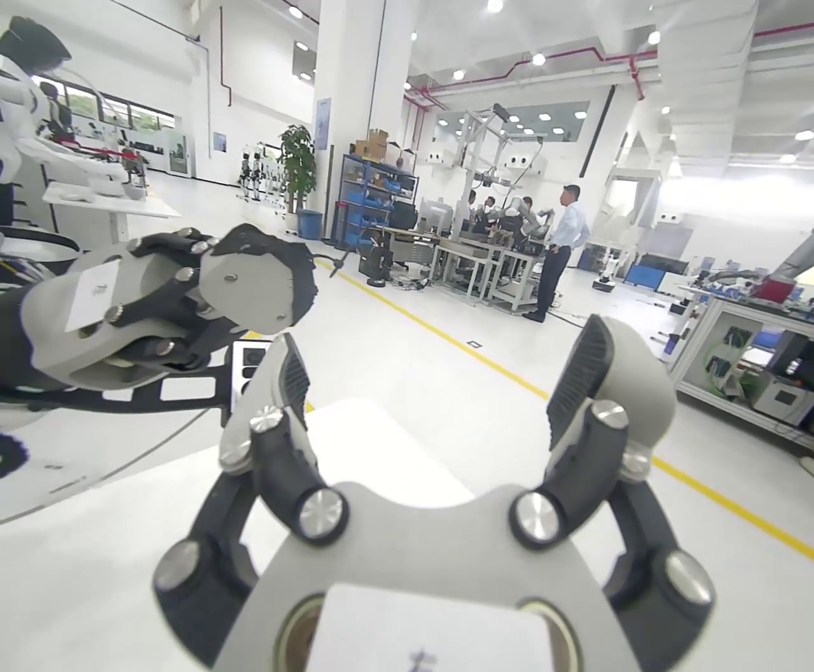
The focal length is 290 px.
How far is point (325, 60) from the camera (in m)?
4.437
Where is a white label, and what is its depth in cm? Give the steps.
Position in the image: (369, 629)
Opposite edges: (318, 628), (547, 628)
Apparent span = 547 - 318 = 229 px
Physical span ≈ 3.4 cm
Distance from the camera = focal length * physical span / apparent span = 290 * 3.4 / 229 = 4.3 cm
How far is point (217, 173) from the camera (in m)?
6.092
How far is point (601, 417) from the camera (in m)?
0.069
